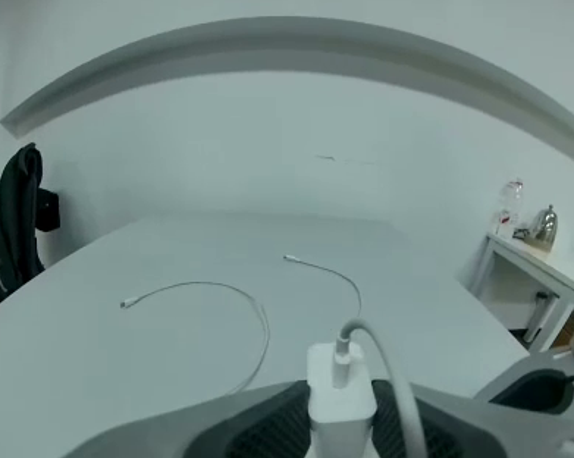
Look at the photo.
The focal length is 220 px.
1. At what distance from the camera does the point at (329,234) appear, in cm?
around 69.7 cm
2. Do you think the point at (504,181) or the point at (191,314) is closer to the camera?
the point at (191,314)
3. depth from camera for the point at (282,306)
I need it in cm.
around 32.9 cm
